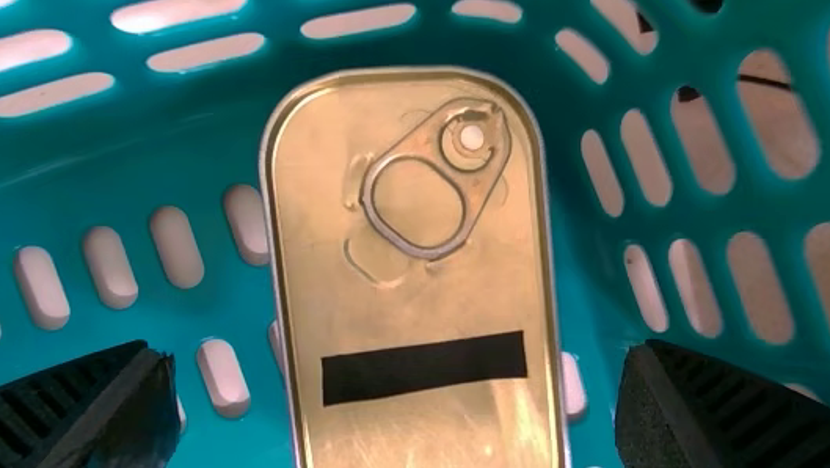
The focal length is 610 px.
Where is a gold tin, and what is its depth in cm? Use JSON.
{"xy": [402, 173], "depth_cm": 12.3}
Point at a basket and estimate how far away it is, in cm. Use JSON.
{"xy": [105, 106], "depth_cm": 14.1}
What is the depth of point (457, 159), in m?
0.124
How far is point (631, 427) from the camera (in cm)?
10.9
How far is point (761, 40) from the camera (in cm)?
10.0
